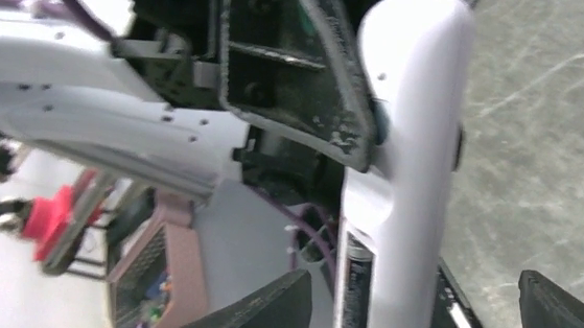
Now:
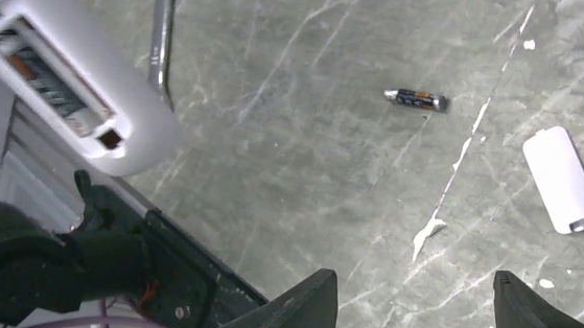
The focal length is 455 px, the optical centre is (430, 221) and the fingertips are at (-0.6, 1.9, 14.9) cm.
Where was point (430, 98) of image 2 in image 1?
out of view
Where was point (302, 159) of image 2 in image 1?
[522, 159]
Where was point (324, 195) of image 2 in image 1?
[529, 193]
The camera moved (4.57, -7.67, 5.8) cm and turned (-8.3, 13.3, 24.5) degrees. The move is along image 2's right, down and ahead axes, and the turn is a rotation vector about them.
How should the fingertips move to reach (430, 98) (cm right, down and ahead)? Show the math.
Match in image 1: out of view, so can't triangulate
Depth by eye: about 29.0 cm
Right of the camera = (x - centre x) * depth / focal length = (430 - 430) * 29.0 / 455 = 0.0 cm
Down from the camera = (y - centre y) * depth / focal length = (98 - 221) * 29.0 / 455 = -7.8 cm
Offset = (right, down, depth) - fingertips = (0.0, -7.8, 29.0) - (-0.6, 1.9, 14.9) = (0.6, -9.7, 14.1) cm
Between the fingers? no
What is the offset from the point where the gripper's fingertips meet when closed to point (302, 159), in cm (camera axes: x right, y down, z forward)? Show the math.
Match in image 1: (522, 159)
Lens distortion: small
With the camera's turn undone = (522, 159) rotated by (8.3, -13.3, -24.5) degrees = (371, 82)
Disparity in y = 82 - 159 = -77 px
Pixels from centre = 82 - 221 = -139 px
Depth = (focal length * move down - pixels from centre * move ahead) / disparity = (455 * (-7.67) - (-139) * 5.8) / (-77) = (-3489.85 - (-806.2)) / (-77) = -2683.65 / (-77) = 34.9 cm
Right of the camera = (x - centre x) * depth / focal length = (302 - 430) * 34.9 / 455 = -9.8 cm
Down from the camera = (y - centre y) * depth / focal length = (159 - 221) * 34.9 / 455 = -4.8 cm
Offset = (right, down, depth) - fingertips = (-9.8, -4.8, 34.9) - (-0.6, 1.9, 14.9) = (-9.2, -6.7, 20.0) cm
Between the fingers? no
